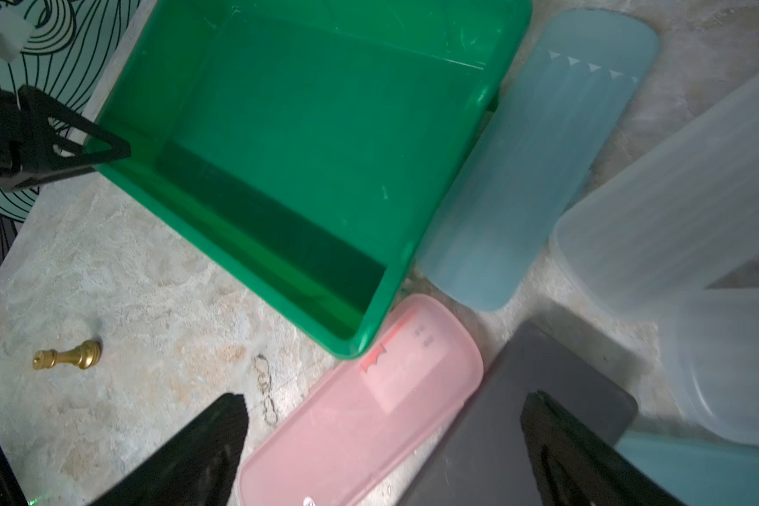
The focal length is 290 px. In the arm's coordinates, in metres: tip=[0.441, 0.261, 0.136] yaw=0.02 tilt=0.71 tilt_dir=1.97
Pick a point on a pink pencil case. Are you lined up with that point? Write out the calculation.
Pink pencil case: pixel (361, 418)
Spot straight below the gripper: (429, 350)
Offset right in the image ≈ -0.054 m
Offset up in the image ≈ -0.050 m
Image right, in the arm's axes = (cos(yaw), sin(yaw)) = (cos(0.02), sin(0.02)) = (1.000, 0.020)
Image up, in the arm's axes = (-sin(yaw), cos(yaw)) = (-0.020, 1.000)
Move = offset right * image right + offset up * image up = -0.054 * (1.000, 0.020) + (-0.050) * (-0.020, 1.000) = (-0.053, -0.051) m
New position = tip + move = (0.441, 0.261) + (-0.053, -0.051) = (0.388, 0.210) m
Length of the move = sqrt((-0.053)^2 + (-0.051)^2) = 0.074 m
Lined up (within 0.02 m)? 0.074 >= 0.02, so no
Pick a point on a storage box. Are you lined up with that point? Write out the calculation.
Storage box: pixel (298, 134)
Spot straight below the gripper: (429, 350)
Offset right in the image ≈ -0.114 m
Offset up in the image ≈ 0.176 m
Image right, in the arm's axes = (cos(yaw), sin(yaw)) = (cos(0.02), sin(0.02)) = (1.000, 0.020)
Image up, in the arm's axes = (-sin(yaw), cos(yaw)) = (-0.020, 1.000)
Move = offset right * image right + offset up * image up = -0.114 * (1.000, 0.020) + 0.176 * (-0.020, 1.000) = (-0.118, 0.174) m
New position = tip + move = (0.441, 0.261) + (-0.118, 0.174) = (0.323, 0.435) m
Length of the move = sqrt((-0.118)^2 + 0.174^2) = 0.210 m
Lined up (within 0.02 m)? 0.210 >= 0.02, so no
